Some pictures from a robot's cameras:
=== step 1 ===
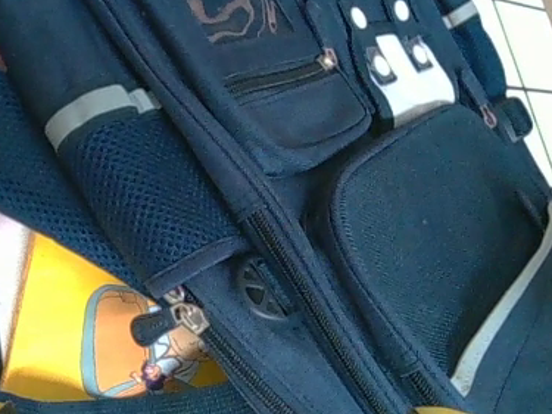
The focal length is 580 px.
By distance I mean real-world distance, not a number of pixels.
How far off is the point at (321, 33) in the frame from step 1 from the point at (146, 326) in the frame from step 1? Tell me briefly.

roughly 0.190 m

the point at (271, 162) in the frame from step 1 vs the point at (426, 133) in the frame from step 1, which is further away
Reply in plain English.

The point at (426, 133) in the frame from step 1, by depth.

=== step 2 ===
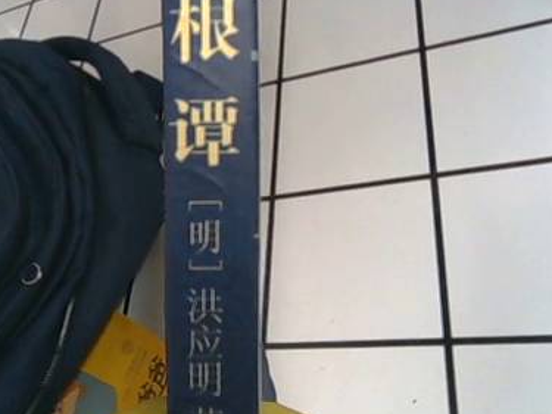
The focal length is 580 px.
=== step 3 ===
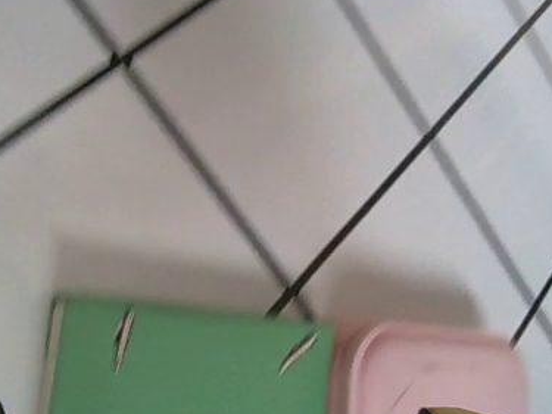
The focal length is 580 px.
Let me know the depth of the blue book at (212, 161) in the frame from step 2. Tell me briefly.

Depth: 0.056 m.

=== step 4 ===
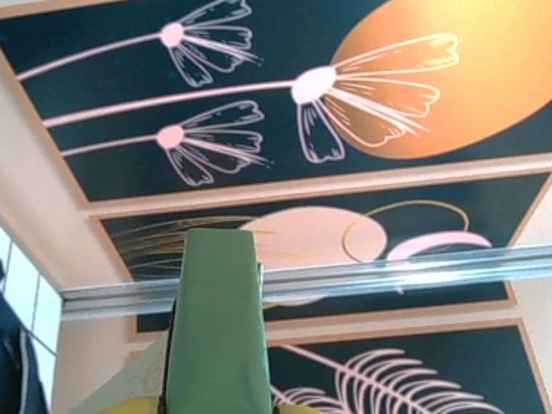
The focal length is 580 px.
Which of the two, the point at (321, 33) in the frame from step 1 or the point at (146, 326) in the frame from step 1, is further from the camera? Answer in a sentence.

My answer is the point at (321, 33) in the frame from step 1.

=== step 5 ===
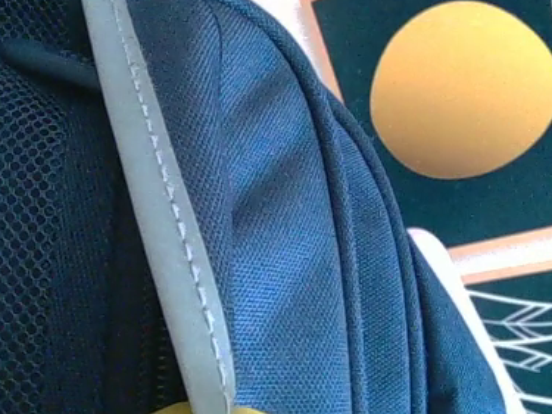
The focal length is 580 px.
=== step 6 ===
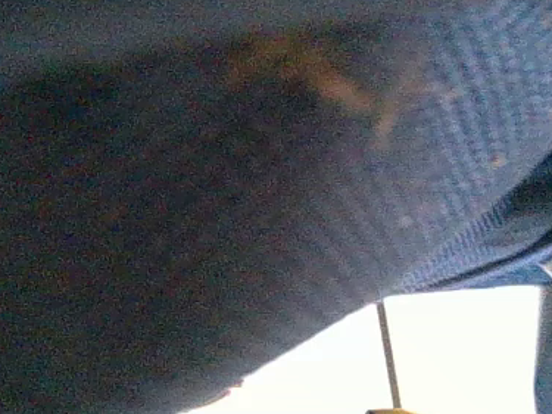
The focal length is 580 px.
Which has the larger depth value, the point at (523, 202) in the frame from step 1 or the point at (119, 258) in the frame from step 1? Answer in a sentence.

The point at (523, 202) in the frame from step 1 is the more distant one.

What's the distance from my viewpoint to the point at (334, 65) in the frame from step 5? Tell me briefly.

0.676 m or so.

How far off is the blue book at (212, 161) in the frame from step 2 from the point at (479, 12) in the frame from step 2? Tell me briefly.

About 0.395 m.

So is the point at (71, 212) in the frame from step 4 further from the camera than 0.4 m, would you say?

Yes.

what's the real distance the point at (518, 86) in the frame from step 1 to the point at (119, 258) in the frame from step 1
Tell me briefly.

~0.478 m

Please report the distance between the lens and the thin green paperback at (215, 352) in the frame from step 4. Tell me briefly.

I'd say 0.104 m.

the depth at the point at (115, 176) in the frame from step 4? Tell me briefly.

Around 0.718 m.

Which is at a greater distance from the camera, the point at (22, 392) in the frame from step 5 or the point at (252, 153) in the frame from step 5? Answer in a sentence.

The point at (252, 153) in the frame from step 5 is the more distant one.

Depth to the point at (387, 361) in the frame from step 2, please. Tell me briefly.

Maybe 0.310 m.

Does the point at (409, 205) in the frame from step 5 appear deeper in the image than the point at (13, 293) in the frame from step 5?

Yes.

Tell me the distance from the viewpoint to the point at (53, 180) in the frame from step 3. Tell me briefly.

Maybe 0.168 m.

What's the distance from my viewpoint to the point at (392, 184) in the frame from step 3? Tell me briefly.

I'd say 0.247 m.

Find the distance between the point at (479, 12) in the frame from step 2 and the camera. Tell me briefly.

I'd estimate 0.405 m.

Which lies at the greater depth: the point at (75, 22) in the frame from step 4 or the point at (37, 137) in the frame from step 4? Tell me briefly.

Probably the point at (37, 137) in the frame from step 4.

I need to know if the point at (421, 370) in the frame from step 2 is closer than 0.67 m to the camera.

Yes.

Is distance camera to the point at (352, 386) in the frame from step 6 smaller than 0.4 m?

Yes.

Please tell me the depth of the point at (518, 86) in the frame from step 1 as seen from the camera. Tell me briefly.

It's 0.586 m away.

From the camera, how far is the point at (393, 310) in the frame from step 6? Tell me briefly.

Approximately 0.176 m.

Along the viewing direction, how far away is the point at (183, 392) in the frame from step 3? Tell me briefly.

Its depth is about 0.164 m.

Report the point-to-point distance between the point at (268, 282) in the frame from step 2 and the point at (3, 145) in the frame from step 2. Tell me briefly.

0.196 m

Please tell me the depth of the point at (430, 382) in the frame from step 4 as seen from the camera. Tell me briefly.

0.916 m.

